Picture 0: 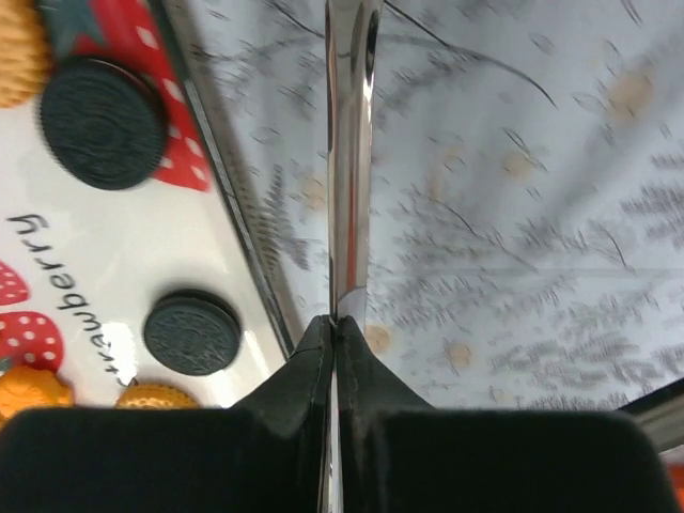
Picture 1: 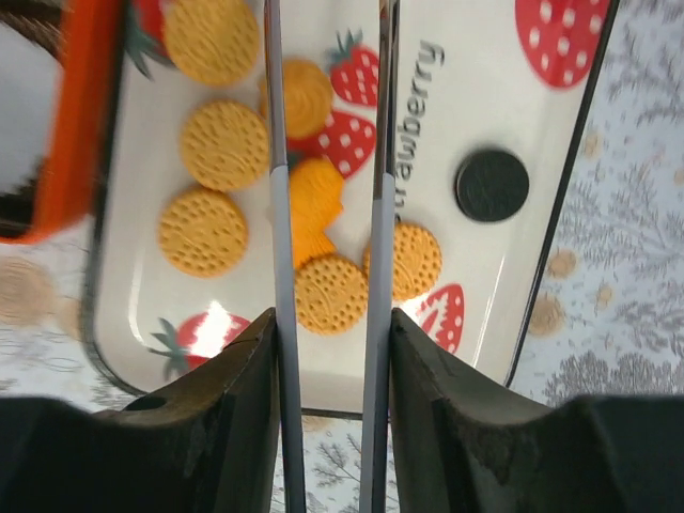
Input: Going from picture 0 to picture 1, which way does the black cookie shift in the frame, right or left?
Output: Right
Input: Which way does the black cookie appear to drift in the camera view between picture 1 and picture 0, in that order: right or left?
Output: Left
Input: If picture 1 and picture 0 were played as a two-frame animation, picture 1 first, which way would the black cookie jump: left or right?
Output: Left
